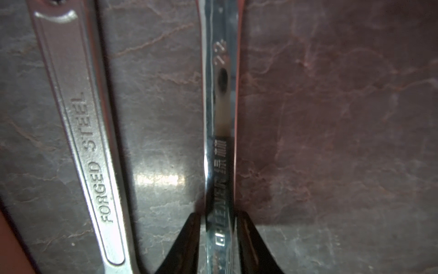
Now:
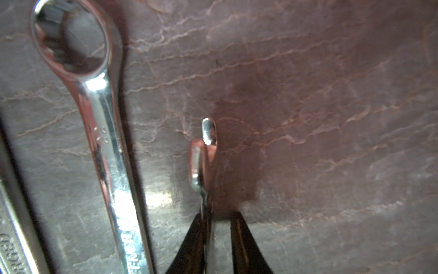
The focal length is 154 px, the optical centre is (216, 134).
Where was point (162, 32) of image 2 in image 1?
out of view
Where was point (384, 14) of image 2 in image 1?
out of view
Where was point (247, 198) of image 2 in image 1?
[358, 155]
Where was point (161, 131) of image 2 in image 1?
[278, 60]
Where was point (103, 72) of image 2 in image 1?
out of view
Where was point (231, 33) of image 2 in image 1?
out of view
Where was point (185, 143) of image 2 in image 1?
[303, 78]
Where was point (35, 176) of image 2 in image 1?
[128, 104]
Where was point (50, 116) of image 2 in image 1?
[156, 32]
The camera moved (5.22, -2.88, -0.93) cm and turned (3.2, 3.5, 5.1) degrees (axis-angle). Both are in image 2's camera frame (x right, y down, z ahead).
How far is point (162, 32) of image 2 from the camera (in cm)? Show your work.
Same point in image 1: out of view, so can't triangulate
Estimated depth ≈ 7.4 cm
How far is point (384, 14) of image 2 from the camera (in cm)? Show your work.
Same point in image 1: out of view, so can't triangulate
Estimated depth ≈ 7.5 cm
